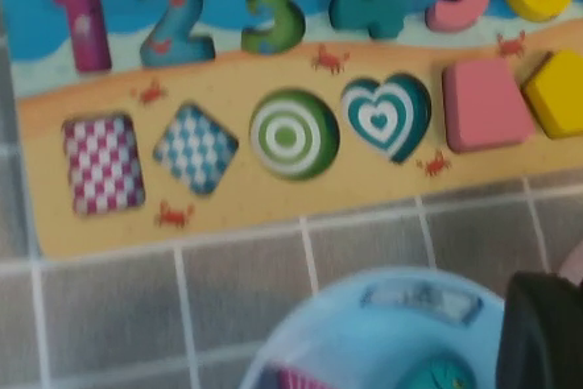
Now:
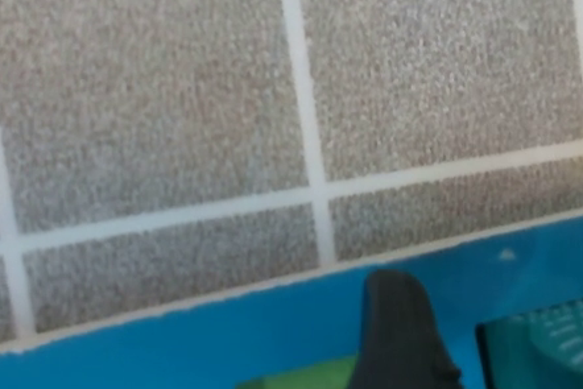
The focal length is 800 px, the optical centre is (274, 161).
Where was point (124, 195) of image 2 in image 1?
out of view
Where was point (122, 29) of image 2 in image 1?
out of view
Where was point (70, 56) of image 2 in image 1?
out of view
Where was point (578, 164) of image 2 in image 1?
out of view
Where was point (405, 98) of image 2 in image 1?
out of view
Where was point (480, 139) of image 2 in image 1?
out of view
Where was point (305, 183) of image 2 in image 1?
out of view
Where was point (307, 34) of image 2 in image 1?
out of view
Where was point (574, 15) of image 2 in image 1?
out of view
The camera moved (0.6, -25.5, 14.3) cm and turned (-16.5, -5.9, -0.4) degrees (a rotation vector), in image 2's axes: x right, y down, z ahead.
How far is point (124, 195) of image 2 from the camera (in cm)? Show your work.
In image 1: out of view, so can't triangulate
Depth ≈ 12.7 cm
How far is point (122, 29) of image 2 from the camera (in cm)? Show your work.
In image 1: out of view, so can't triangulate
Depth ≈ 12.6 cm
